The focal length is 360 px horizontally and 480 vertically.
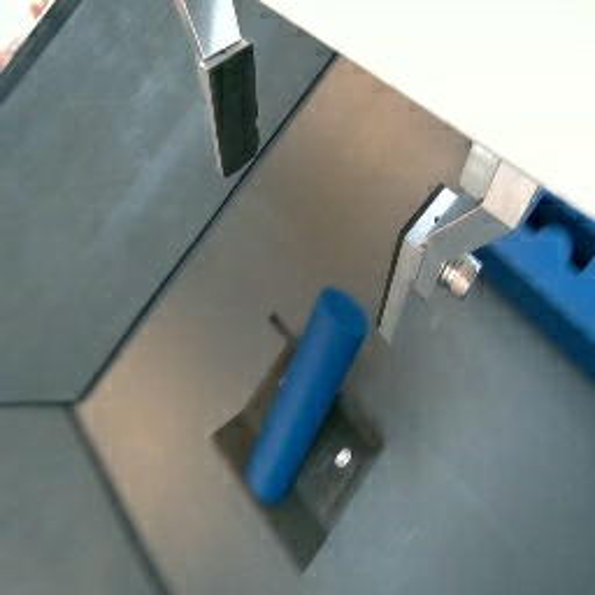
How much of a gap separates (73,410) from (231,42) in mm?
405

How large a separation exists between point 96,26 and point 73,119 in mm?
74

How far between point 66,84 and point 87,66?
2.5 cm

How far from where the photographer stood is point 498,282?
0.329m

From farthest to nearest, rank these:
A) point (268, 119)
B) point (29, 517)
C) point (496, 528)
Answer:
point (268, 119)
point (29, 517)
point (496, 528)

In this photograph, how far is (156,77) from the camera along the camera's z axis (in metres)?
0.388

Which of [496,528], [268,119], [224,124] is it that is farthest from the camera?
[268,119]

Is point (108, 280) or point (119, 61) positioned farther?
point (108, 280)

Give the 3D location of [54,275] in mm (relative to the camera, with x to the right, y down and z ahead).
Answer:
(-257, -18, 391)

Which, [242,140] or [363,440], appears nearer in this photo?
[242,140]

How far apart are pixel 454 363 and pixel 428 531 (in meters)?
0.113

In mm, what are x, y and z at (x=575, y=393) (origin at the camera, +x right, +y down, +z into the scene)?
(243, 62, 307)

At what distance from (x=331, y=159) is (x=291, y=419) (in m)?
0.239

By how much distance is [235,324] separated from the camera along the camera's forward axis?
398 millimetres

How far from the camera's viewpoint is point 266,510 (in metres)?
0.313

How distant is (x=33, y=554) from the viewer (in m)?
0.332

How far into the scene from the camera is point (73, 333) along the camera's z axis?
16.01 inches

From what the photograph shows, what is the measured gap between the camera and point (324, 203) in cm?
40.5

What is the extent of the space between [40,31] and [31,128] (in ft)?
0.239

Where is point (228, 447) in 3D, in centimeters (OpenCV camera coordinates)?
(-5.7, 10.4, 33.5)

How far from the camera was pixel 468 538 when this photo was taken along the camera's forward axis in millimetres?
302

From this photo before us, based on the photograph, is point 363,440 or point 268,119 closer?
point 363,440

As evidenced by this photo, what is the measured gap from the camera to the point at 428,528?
310 mm
